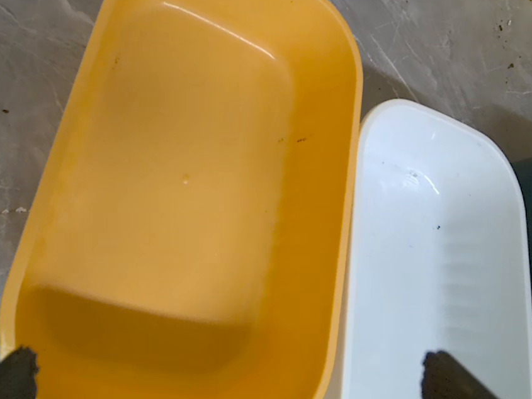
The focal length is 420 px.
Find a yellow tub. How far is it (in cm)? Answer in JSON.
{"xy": [170, 300], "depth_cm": 25.1}
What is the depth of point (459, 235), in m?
0.349
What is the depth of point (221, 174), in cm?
28.3
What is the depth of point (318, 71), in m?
0.296
